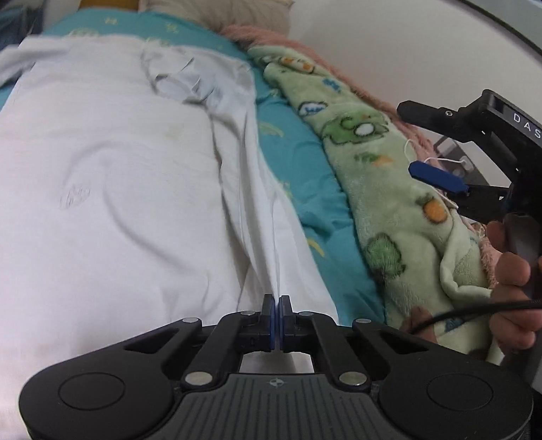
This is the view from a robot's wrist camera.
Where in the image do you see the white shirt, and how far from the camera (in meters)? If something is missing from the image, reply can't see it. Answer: column 109, row 177, 0.192 meters
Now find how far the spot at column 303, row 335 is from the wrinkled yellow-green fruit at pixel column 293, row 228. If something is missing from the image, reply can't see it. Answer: can't see it
